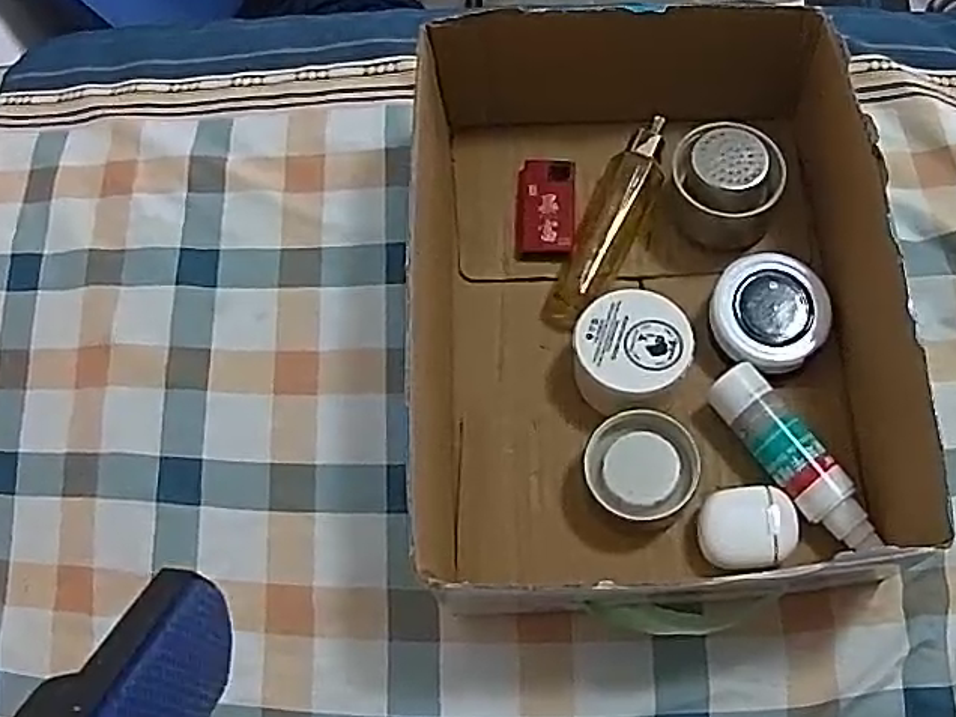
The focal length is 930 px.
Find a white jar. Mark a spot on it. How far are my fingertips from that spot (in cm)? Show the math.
Where the fingertips would meet: at (595, 541), depth ≈ 13.1 cm
White jar: at (633, 346), depth ≈ 55.7 cm
Ahead = object depth - fingertip depth = 55.7 - 13.1 = 42.6 cm
Right of the fingertips ≈ 2.2 cm
Down from the fingertips ≈ -0.7 cm
Total distance = sqrt(ahead^2 + right^2 + down^2) = sqrt(42.6^2 + 2.2^2 + (-0.7)^2) = 42.7 cm
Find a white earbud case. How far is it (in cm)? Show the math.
Pixel: (749, 526)
Edges: (698, 536), (799, 522)
Apparent size = sqrt((799 - 698)^2 + (536 - 522)^2) = 102 px
Physical size ≈ 5.9 cm
Distance = focal length * physical size / apparent size = 930 * 5.9 / 102 = 53.8 cm
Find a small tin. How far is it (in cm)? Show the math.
Pixel: (641, 466)
Edges: (583, 468), (701, 468)
Apparent size = 701 - 583 = 118 px
Physical size ≈ 6.9 cm
Distance = focal length * physical size / apparent size = 930 * 6.9 / 118 = 54.4 cm
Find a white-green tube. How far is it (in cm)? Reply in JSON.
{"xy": [791, 454], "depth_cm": 52.4}
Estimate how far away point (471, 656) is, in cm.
51.8
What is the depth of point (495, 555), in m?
0.538
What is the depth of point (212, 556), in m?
0.541
